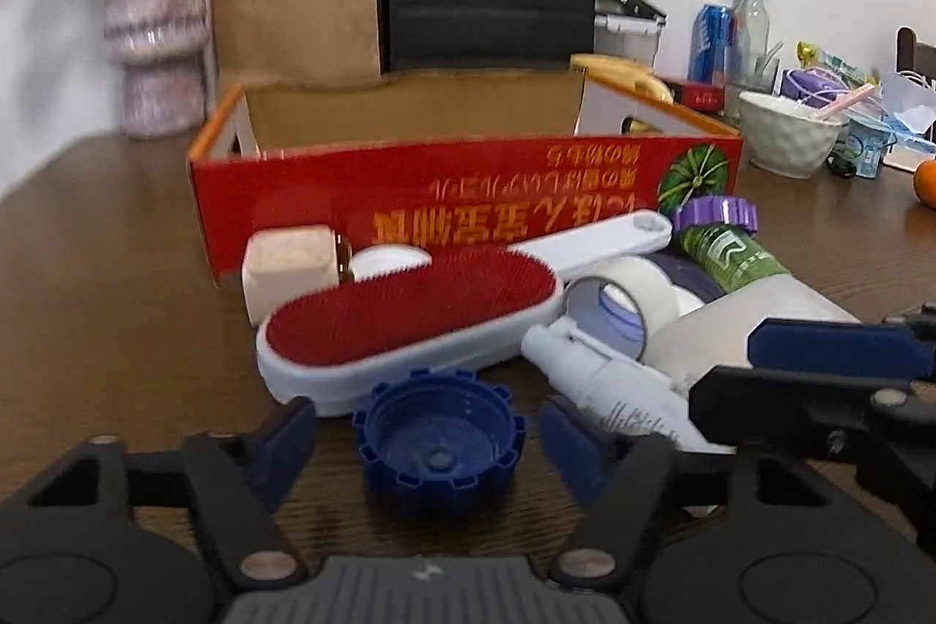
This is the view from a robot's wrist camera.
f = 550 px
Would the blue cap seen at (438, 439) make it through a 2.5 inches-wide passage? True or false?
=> true
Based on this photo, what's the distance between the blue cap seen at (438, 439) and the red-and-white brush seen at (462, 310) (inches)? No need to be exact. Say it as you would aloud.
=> two inches
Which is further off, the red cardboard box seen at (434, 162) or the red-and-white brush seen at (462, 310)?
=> the red cardboard box
